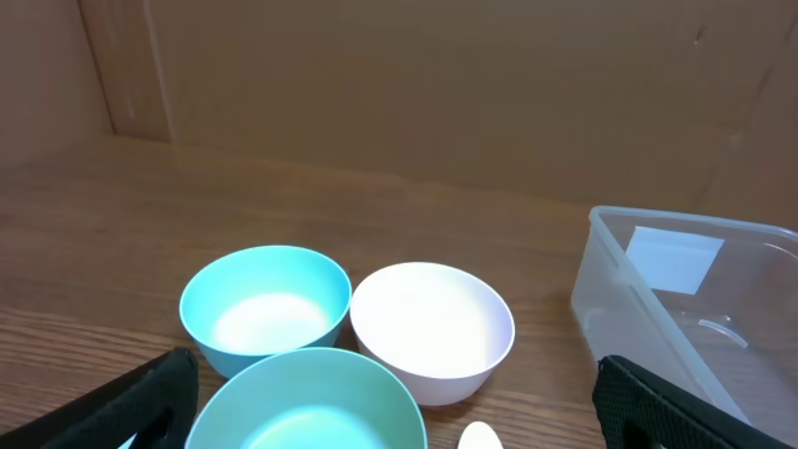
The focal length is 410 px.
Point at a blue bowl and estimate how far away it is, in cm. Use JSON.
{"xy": [317, 398], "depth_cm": 25.8}
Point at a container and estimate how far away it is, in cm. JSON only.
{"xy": [433, 324], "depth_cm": 34.2}
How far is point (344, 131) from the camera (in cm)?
59.7
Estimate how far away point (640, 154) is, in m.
0.563
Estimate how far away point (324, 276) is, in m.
0.344
